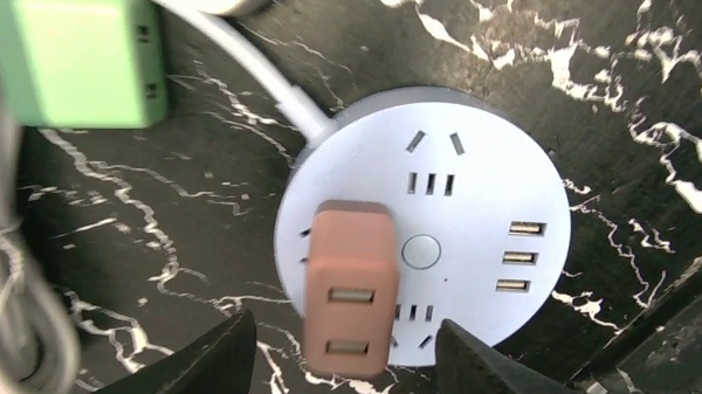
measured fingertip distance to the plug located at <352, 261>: 34 mm.
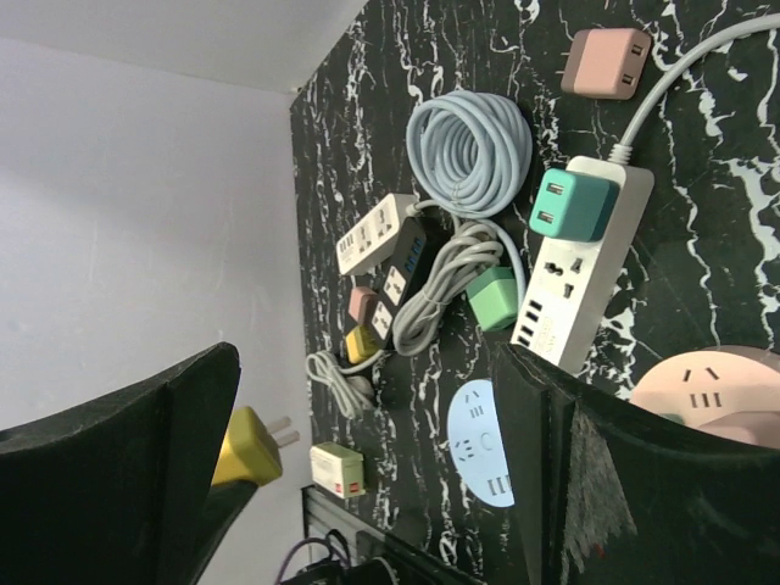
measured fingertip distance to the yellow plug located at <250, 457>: 129 mm.
